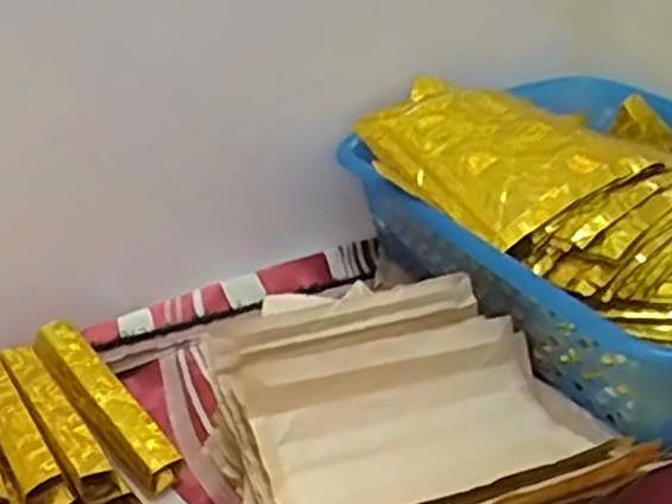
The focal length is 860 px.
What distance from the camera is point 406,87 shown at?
0.641 metres

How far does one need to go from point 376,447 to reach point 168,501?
0.383 ft

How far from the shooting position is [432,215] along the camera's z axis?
20.17 inches

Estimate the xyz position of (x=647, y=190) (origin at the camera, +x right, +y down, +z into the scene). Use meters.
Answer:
(0.184, -0.034, 0.526)

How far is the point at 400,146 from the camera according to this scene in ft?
1.930

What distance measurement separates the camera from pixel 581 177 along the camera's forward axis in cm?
52.5

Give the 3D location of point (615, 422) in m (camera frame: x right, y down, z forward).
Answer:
(0.144, 0.089, 0.442)

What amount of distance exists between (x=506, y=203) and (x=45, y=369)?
28.8cm

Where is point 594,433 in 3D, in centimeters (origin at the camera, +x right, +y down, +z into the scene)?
(13.6, 9.7, 45.1)

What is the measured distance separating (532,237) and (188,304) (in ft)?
0.735

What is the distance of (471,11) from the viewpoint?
75.7 cm

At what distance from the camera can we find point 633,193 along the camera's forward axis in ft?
1.720

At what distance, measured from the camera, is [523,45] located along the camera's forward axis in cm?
73.2

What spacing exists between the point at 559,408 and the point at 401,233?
0.176 metres

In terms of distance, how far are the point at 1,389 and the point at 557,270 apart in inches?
12.80

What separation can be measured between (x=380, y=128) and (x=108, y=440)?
11.06 inches

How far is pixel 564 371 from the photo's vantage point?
467 mm

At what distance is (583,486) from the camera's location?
1.181 feet
